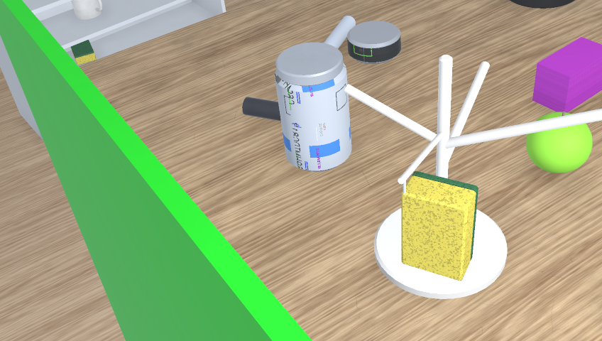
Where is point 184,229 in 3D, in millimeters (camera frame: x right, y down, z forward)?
(-87, 44, 525)

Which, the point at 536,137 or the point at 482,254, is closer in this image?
the point at 482,254

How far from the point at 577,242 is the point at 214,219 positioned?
1.378 ft

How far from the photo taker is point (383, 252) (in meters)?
0.769

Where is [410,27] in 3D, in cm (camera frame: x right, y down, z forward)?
(18.5, -24.1, 118.5)

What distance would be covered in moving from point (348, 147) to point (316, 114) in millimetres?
84

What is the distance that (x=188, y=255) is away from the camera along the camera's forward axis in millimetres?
552

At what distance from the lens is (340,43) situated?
1139 millimetres

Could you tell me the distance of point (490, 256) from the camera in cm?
74.9

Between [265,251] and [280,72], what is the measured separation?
21.3 centimetres

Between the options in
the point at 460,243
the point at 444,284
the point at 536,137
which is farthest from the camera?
the point at 536,137

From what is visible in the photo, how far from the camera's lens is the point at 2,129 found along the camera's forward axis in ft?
8.157

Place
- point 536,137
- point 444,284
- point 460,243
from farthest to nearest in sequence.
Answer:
point 536,137
point 444,284
point 460,243

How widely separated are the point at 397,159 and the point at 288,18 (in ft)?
1.486

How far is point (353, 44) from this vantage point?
109.7 centimetres

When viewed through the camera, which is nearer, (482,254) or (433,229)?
(433,229)

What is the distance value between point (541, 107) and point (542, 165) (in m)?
0.158

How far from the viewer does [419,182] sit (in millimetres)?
612

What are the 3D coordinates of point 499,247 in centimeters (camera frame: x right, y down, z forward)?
(21.4, 8.3, 75.8)

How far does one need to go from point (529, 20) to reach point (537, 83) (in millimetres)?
243

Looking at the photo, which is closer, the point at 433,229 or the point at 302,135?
the point at 433,229

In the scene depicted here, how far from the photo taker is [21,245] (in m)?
2.003

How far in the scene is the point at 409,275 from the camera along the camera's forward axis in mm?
739
